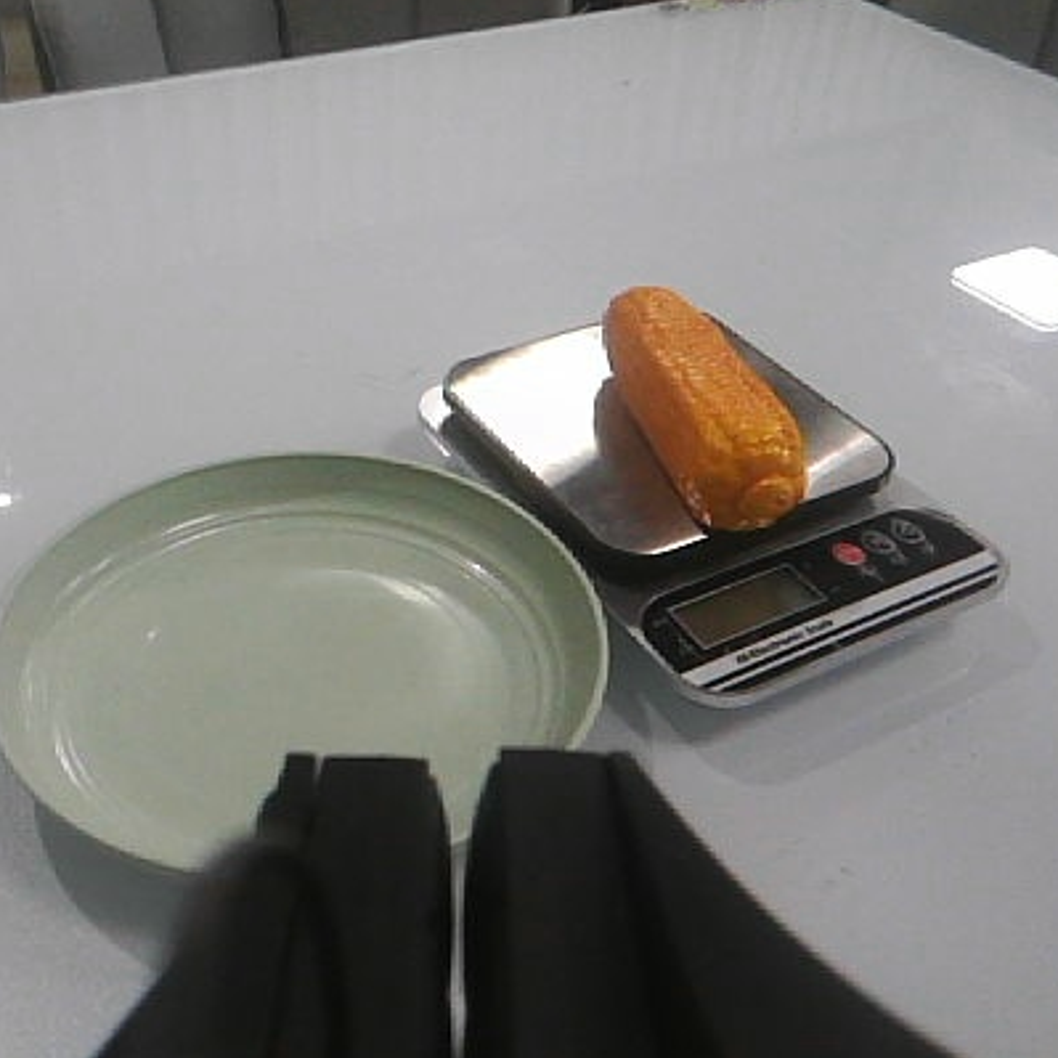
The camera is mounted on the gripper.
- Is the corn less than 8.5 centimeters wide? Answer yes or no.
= Yes
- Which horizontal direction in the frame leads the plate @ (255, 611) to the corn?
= right
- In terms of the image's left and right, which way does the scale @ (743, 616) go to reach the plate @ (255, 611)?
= left
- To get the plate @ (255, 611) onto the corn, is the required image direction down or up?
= up
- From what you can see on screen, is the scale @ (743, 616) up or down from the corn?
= down
